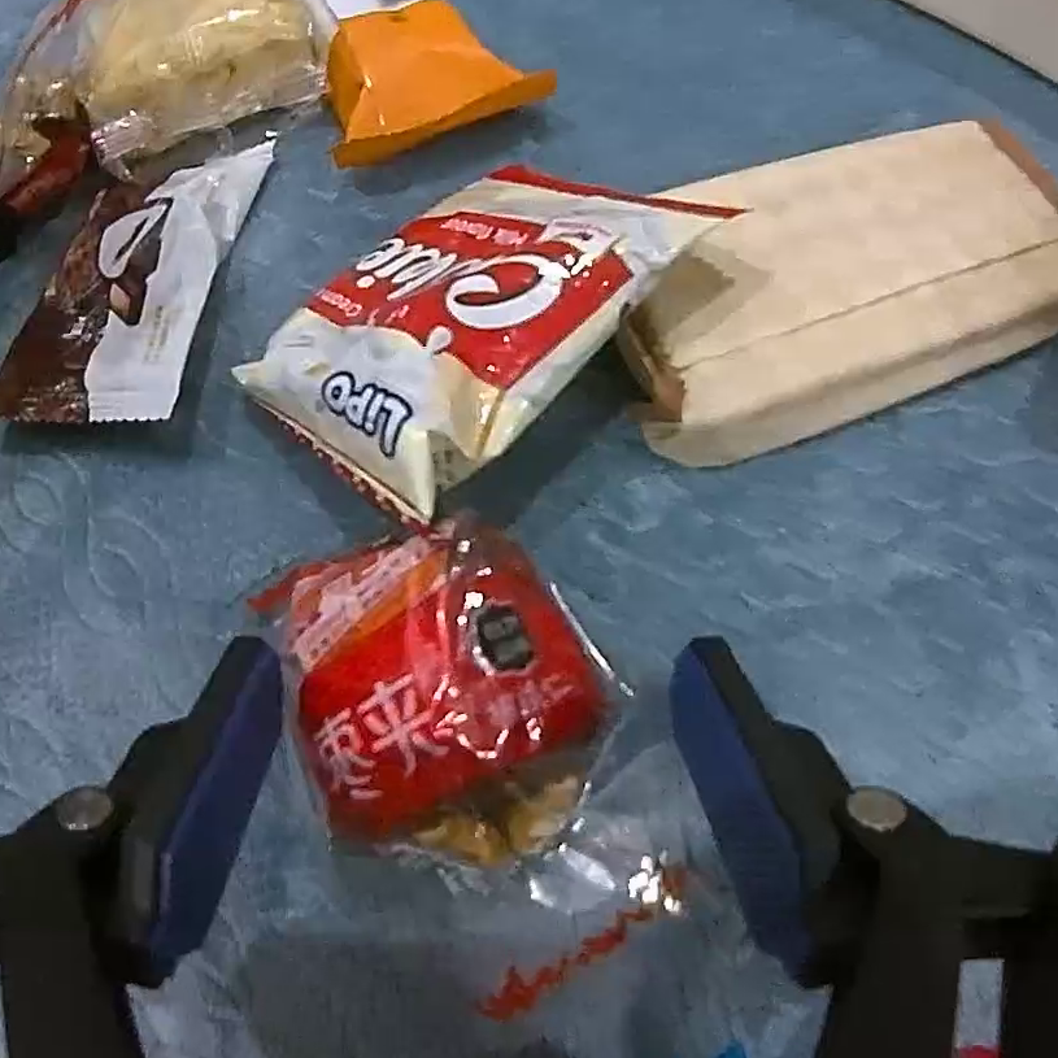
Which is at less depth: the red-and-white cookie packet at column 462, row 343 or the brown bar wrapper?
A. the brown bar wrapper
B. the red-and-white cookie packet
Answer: B.
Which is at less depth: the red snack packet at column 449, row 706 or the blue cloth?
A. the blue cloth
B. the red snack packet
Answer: B.
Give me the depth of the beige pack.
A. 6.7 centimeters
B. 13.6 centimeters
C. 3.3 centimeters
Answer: B.
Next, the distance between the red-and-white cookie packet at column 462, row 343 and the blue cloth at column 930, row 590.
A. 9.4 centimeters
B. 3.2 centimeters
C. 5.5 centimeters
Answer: A.
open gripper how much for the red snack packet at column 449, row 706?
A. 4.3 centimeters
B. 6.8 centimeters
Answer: A.
